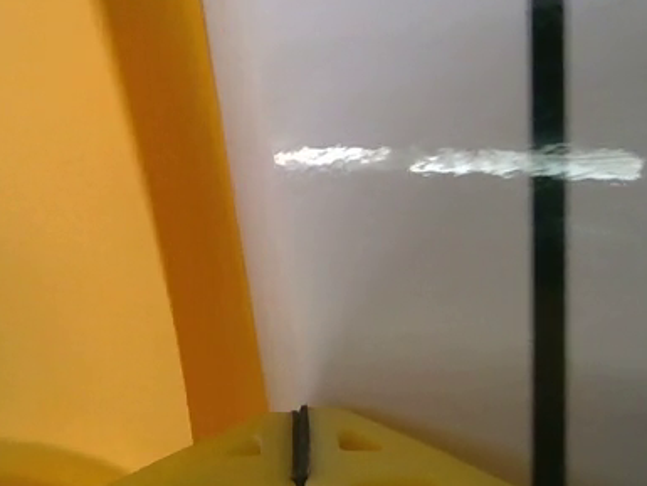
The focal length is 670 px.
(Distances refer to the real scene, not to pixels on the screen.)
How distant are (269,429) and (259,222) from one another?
29 millimetres

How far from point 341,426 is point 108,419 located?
5.7 centimetres

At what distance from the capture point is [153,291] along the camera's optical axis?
4.27 inches

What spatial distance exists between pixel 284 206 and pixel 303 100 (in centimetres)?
1.5

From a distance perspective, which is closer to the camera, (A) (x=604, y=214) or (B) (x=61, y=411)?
(A) (x=604, y=214)

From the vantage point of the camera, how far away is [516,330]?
79 mm

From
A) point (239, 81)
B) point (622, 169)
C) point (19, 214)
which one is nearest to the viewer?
point (622, 169)

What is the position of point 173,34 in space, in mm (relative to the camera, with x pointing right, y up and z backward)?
(-23, 32, -99)

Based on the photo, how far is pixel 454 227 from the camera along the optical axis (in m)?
0.081

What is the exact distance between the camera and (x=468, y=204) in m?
0.079

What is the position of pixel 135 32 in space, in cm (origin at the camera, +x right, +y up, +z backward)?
(-3.0, 3.4, -10.3)

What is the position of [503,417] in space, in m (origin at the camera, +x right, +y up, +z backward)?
(0.021, -0.021, -0.082)

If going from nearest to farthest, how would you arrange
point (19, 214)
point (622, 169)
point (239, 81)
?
point (622, 169), point (239, 81), point (19, 214)

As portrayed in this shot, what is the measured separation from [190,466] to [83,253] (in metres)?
0.056

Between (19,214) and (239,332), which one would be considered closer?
(239,332)

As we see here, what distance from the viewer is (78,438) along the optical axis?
0.423 ft

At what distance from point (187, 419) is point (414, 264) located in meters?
0.050

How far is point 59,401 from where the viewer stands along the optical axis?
0.130 m

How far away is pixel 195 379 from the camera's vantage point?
108 mm

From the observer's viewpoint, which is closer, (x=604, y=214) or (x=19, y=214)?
(x=604, y=214)

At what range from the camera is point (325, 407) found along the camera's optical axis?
0.096m

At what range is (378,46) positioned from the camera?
0.081m

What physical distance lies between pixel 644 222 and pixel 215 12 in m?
0.063
